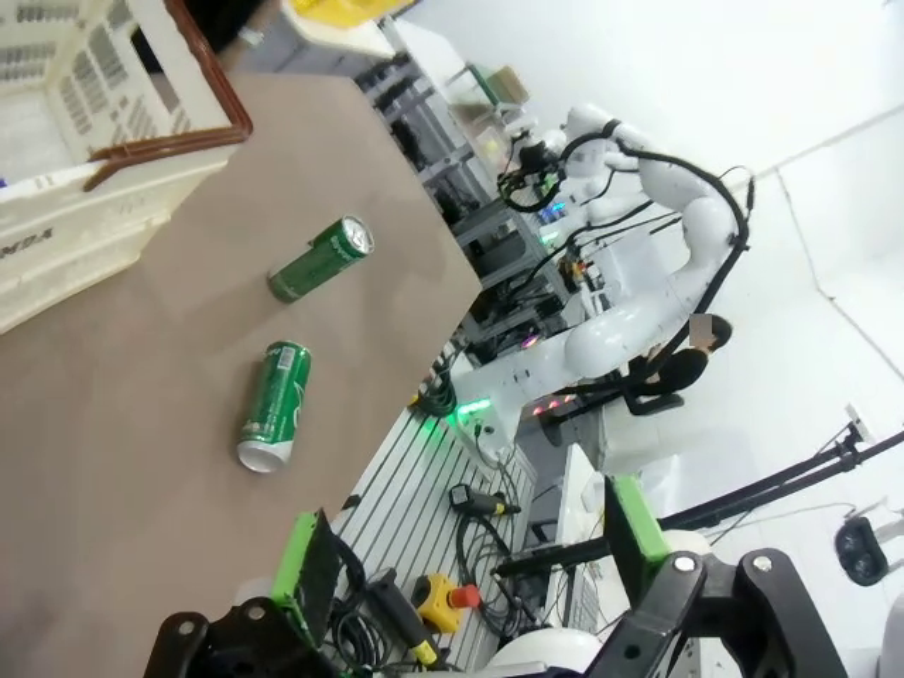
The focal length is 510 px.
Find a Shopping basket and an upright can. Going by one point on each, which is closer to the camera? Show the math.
Shopping basket: pixel (170, 141), depth: about 29.2 cm
Upright can: pixel (322, 259), depth: about 63.1 cm
Depths: 29.2 < 63.1
Closer to the camera: Shopping basket
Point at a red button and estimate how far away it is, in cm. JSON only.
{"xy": [466, 596], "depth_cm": 82.4}
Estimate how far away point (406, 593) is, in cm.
84.1
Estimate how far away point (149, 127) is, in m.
0.38
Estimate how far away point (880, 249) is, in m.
3.62
